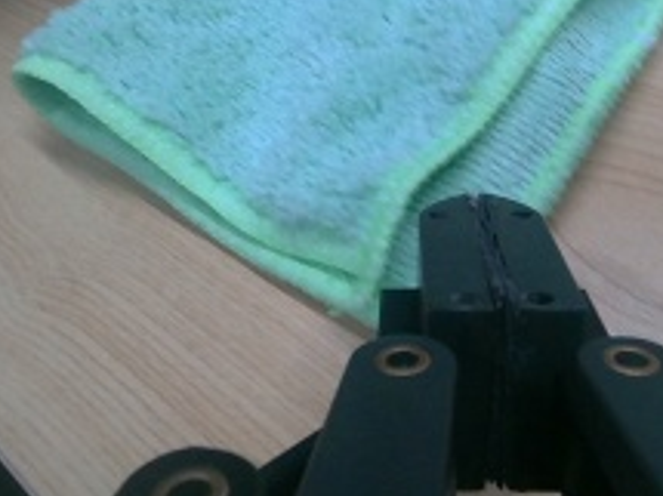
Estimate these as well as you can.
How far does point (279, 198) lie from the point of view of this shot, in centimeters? 12.7cm
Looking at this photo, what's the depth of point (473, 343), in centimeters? 7.7cm
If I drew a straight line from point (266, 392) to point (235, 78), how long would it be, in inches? 3.0in
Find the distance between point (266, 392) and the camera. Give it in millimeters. 122mm
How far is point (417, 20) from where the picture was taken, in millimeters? 158mm
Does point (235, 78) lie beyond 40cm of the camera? nope
